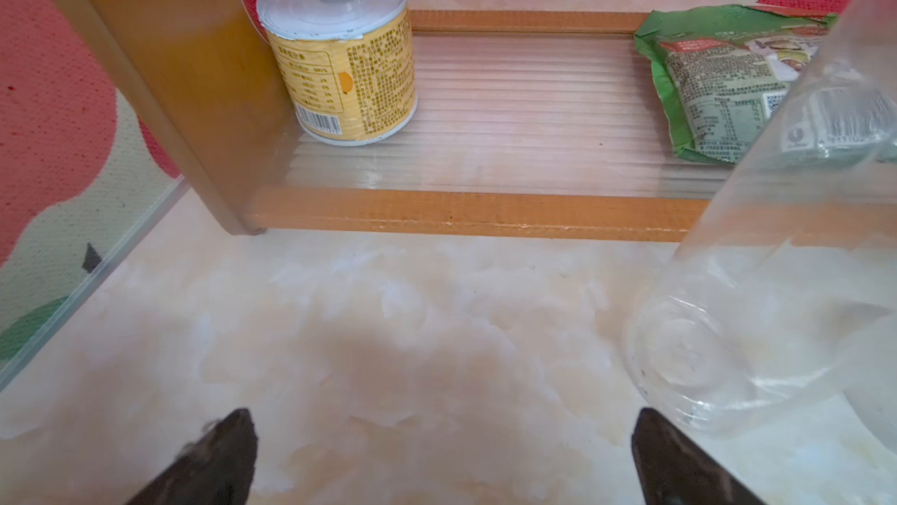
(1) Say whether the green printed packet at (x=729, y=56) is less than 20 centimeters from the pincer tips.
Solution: No.
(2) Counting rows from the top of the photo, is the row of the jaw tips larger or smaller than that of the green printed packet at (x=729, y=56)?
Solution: Larger.
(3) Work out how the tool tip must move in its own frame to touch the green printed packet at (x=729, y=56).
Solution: 16.4 centimeters to the right / 6.1 centimeters up / 17.2 centimeters forward.
